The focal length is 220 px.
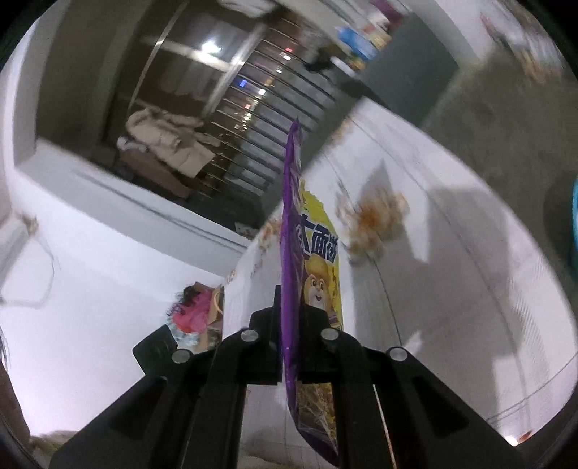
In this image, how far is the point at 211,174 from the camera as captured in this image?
8.603ft

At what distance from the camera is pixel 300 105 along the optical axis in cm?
210.8

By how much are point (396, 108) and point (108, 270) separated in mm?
2199

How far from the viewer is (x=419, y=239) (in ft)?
0.640

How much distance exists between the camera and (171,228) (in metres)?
1.538

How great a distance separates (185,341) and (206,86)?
2587 mm

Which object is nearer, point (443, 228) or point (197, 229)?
point (443, 228)

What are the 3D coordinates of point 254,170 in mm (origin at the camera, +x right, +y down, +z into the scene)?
(-386, -846, 2691)

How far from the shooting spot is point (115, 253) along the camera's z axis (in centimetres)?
131.3

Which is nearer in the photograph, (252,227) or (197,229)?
(197,229)

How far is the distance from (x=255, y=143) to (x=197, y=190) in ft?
2.875

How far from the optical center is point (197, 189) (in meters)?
2.449

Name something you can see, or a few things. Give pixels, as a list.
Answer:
- bag (289, 224)

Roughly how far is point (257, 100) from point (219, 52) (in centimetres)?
76.2

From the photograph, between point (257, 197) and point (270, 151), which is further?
point (257, 197)

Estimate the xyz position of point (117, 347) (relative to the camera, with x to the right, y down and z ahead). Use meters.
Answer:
(-1.342, 0.877, 1.249)

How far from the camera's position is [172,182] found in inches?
80.12

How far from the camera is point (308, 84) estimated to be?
1.936 m
